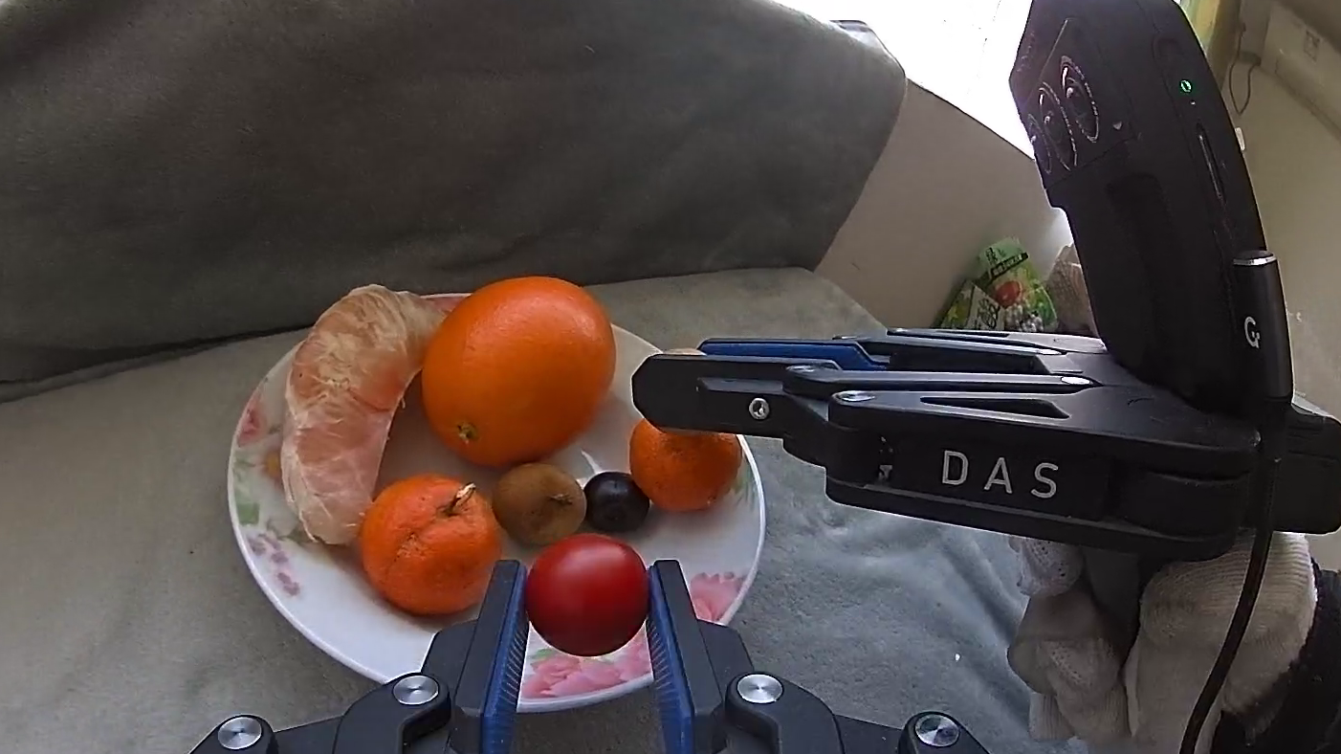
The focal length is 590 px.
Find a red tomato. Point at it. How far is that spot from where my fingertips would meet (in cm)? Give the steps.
Where the fingertips would meet: at (586, 580), depth ≈ 13.1 cm
Red tomato: at (585, 591), depth ≈ 10.7 cm
Forward = object depth - fingertip depth = 10.7 - 13.1 = -2.4 cm
Right of the fingertips ≈ 0.0 cm
Down from the fingertips ≈ -0.4 cm
Distance = √(forward² + right² + down²) = √((-2.4)² + 0.0² + (-0.4)²) = 2.4 cm
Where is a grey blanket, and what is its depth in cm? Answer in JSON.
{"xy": [229, 116], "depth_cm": 16.4}
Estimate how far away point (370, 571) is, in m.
0.152
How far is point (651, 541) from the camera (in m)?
0.200
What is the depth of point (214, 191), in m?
0.184
